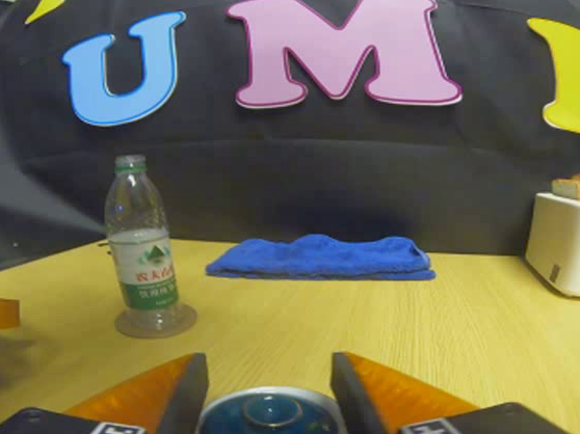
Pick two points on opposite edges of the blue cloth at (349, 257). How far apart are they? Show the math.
True size ≈ 35.2 cm
Endpoints: (222, 256), (427, 258)
Size in pixels = √((427 - 222)² + (258 - 256)²) = 205 px
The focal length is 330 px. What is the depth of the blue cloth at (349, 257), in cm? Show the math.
Depth = focal length × true size / size in pixels = 330 × 35.2 / 205 = 56.7 cm
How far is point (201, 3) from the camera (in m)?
0.517
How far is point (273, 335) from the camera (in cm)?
35.2
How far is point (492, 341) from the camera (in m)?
0.283
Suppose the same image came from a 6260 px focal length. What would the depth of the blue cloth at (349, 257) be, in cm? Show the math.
Depth = focal length × true size / size in pixels = 6260 × 35.2 / 205 = 1074.9 cm
